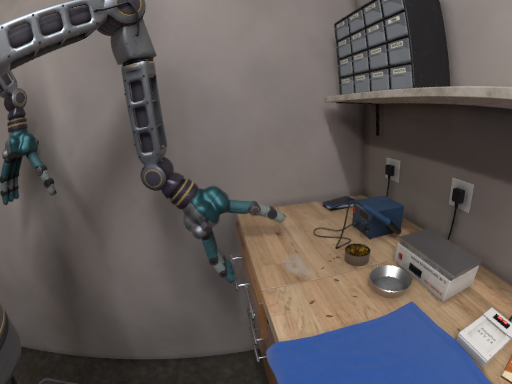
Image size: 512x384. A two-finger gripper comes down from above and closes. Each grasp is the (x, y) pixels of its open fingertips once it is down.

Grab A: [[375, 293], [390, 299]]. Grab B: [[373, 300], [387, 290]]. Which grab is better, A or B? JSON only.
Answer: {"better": "B", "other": "too_narrow"}

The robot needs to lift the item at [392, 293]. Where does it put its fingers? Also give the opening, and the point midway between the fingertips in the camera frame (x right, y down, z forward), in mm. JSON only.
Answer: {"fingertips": [[367, 290], [406, 296]], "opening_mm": 90, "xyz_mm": [281, 218, 463]}

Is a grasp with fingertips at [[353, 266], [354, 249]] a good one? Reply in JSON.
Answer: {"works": true}

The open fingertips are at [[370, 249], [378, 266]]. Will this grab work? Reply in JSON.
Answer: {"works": false, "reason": "misses"}

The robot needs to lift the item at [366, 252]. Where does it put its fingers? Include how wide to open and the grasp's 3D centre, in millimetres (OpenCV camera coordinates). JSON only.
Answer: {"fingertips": [[340, 255], [373, 258]], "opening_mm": 89, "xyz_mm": [264, 171, 614]}

